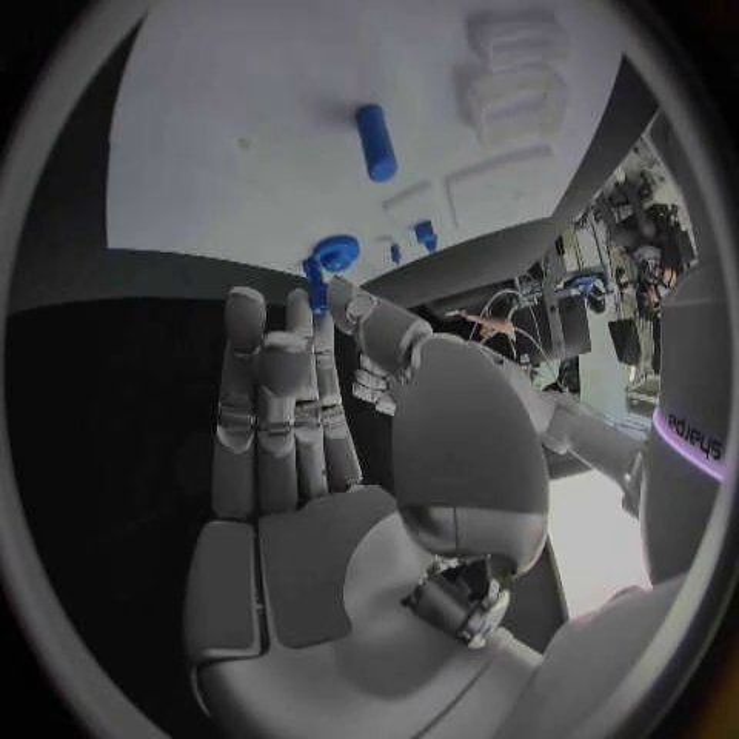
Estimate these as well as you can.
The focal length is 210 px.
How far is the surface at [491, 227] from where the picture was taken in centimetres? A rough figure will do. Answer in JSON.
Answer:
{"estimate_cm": 25}
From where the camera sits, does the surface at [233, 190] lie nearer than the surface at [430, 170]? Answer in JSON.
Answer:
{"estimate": true}
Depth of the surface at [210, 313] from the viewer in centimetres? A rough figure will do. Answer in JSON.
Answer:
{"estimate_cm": 27}
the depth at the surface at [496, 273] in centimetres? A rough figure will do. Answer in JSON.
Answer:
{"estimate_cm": 50}
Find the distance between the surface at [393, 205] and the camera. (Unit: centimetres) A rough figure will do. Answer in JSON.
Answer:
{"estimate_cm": 19}
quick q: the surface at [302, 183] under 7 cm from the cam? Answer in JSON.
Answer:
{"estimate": false}
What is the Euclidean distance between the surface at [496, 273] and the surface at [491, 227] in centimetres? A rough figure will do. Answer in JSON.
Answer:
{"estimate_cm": 32}
